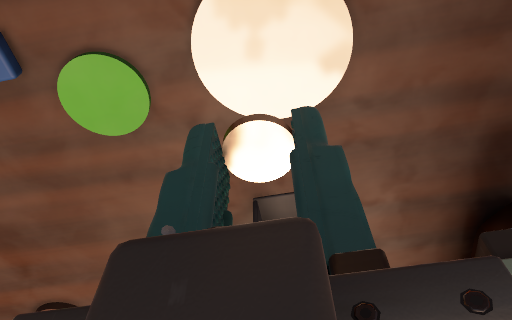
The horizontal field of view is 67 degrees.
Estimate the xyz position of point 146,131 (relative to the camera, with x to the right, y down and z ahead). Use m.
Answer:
(-0.079, -0.021, 0.283)

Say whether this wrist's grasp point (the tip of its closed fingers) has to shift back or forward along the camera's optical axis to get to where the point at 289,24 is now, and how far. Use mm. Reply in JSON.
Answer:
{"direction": "forward", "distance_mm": 75}

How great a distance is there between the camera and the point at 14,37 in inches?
9.53

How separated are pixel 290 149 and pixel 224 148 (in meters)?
0.026

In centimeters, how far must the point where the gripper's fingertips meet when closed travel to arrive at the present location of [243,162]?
1.0

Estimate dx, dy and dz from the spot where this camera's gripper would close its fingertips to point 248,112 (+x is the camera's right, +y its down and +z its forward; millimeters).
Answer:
(-6, -26, 110)

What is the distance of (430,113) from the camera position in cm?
27.7

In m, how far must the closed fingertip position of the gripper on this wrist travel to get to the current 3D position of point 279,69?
0.106

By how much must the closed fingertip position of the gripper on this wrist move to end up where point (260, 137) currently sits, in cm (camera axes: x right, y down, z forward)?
(0.1, -0.2, -0.7)

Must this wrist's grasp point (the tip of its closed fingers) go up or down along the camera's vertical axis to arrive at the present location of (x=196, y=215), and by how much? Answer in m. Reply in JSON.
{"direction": "down", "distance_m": 0.022}

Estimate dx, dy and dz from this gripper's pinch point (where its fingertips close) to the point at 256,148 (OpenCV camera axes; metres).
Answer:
(-0.001, 0.002, -0.004)

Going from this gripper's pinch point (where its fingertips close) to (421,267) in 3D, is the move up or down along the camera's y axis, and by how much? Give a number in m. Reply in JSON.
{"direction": "down", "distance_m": 0.026}

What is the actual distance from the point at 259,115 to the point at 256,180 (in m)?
0.029

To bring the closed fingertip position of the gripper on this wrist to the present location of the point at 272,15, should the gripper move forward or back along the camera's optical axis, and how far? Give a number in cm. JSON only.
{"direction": "forward", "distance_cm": 7.2}

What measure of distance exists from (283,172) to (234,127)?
0.095 feet

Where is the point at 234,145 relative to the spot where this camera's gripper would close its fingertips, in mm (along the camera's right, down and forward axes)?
(-9, 1, -5)

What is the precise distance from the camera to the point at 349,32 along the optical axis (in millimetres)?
236

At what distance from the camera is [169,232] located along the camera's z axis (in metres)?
0.061

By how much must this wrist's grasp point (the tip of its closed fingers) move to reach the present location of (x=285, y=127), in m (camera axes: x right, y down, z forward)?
(0.010, -0.006, -0.008)

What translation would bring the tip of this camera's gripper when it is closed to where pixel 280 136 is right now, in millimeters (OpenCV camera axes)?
(8, -3, -7)
